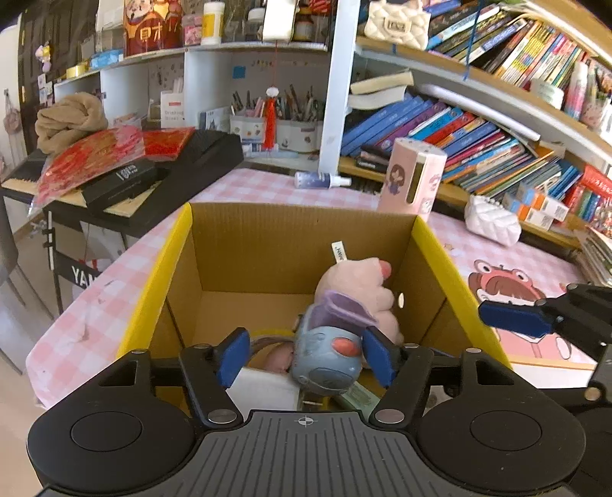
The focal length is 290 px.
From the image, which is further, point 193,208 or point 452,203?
point 452,203

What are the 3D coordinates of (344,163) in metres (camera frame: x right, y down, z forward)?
(0.083, -0.226, 0.611)

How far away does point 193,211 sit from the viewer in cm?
25.8

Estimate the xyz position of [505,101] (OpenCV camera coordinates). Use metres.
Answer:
(0.468, -0.386, 0.472)

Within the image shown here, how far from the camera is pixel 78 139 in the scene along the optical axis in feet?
2.079

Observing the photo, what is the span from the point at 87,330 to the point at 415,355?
336 millimetres

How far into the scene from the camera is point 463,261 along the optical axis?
0.439 metres

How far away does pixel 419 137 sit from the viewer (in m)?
0.567

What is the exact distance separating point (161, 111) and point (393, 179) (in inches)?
28.64

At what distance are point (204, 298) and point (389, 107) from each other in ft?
1.798

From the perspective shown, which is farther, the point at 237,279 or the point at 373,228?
the point at 237,279

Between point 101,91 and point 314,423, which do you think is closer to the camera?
point 314,423

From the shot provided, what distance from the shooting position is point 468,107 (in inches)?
18.72

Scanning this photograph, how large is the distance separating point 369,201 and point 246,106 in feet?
1.532

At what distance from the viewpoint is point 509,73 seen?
40.2 cm

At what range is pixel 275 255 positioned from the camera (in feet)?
0.977

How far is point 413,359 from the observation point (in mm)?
88

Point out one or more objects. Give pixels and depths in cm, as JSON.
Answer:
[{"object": "cardboard box", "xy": [298, 229], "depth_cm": 28.1}, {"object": "pink-checked table", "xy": [244, 188], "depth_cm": 55.6}, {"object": "blue toy", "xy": [324, 359], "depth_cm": 13.4}]
